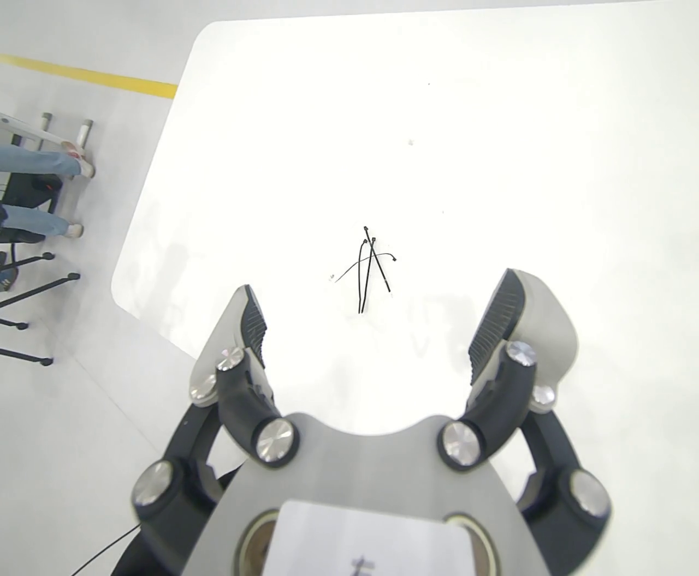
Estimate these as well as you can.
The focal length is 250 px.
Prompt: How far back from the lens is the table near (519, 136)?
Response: About 27.8 cm from the camera.

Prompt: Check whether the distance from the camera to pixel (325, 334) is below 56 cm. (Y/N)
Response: Y

